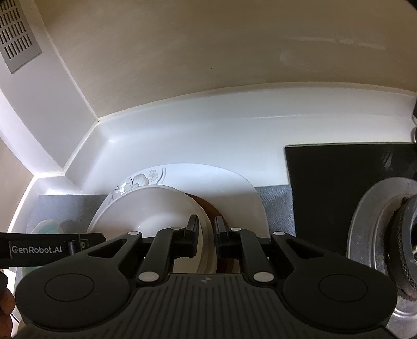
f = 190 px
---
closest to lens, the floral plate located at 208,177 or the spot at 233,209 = the spot at 233,209
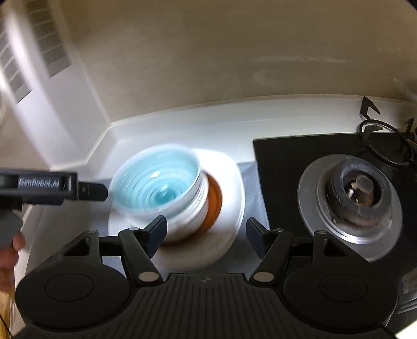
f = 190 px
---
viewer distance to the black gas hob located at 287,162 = 348 millimeters
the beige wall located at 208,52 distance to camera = 359 millimeters
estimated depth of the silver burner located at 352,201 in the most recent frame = 222 millimeters
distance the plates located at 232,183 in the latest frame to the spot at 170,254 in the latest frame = 136 millimeters
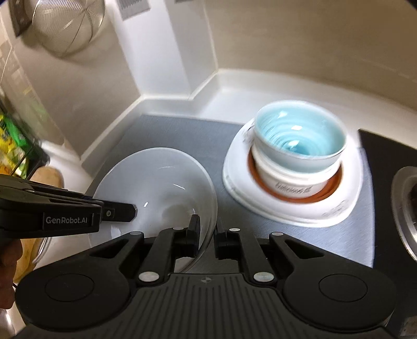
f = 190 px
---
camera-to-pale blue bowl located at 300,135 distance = 269 millimeters
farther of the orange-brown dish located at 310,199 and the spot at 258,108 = the spot at 258,108
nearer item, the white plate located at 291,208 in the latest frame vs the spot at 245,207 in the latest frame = the white plate located at 291,208 in the latest frame
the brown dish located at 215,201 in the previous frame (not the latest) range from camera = 279 millimeters
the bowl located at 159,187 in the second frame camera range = 286 millimeters
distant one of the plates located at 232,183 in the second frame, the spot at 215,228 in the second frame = the plates located at 232,183 in the second frame
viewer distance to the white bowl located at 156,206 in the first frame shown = 188 millimeters
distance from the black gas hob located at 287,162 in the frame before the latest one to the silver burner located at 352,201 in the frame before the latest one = 151 millimeters
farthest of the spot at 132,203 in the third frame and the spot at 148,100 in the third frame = the spot at 148,100 in the third frame
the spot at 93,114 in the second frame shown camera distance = 434 millimeters
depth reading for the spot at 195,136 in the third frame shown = 390 millimeters
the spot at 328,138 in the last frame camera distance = 235 millimeters
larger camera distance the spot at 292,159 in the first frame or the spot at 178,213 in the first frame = the spot at 292,159 in the first frame
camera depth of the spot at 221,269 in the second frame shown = 238 millimeters
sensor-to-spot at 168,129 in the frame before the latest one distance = 494 millimeters
